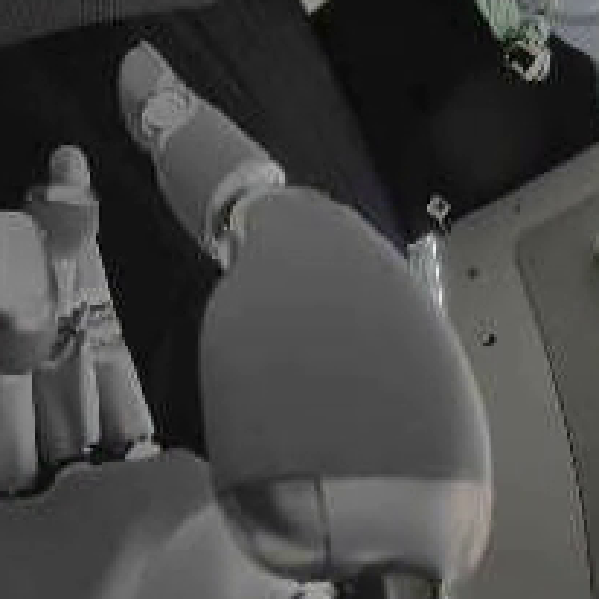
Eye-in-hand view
Looking at this photo, what's the depth of the surface at (484,141)? Round it. Tell me briefly. -> 3.0 metres.
How far away from the viewer does the surface at (475,152) sit? Round it. Tell me briefly. -> Around 3.0 metres.
Camera-to-surface at (495,260) range? Round it. Tell me briefly. -> Around 3.0 metres.
Find the distance between the surface at (489,141) and the camera. Round it. Tell me briefly. -> Maybe 2.9 metres.
